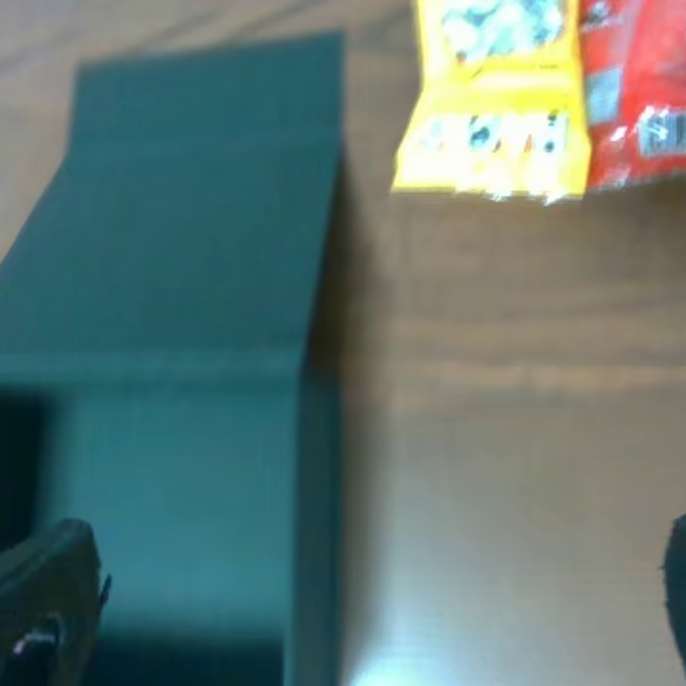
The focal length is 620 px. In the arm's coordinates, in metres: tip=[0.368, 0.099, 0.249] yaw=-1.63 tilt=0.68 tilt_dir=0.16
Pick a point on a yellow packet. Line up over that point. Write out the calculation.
Yellow packet: at (496, 143)
Where the gripper would land: (456, 511)
Gap right in the image ≈ 0.028 m
Gap up in the image ≈ 0.204 m
Image right, in the arm's axes = (cos(yaw), sin(yaw)) = (cos(-1.63), sin(-1.63)) = (-0.059, -0.998)
Image up, in the arm's axes = (-sin(yaw), cos(yaw)) = (0.998, -0.059)
Move = gap right × image right + gap up × image up = 0.028 × (-0.059, -0.998) + 0.204 × (0.998, -0.059) = (0.202, -0.040) m
Target = tip + move = (0.368, 0.099) + (0.202, -0.040) = (0.570, 0.059) m
Distance to move = √(0.202² + (-0.040)²) = 0.206 m
Lined up already (within 0.02 m)? 0.206 ≥ 0.02, so no
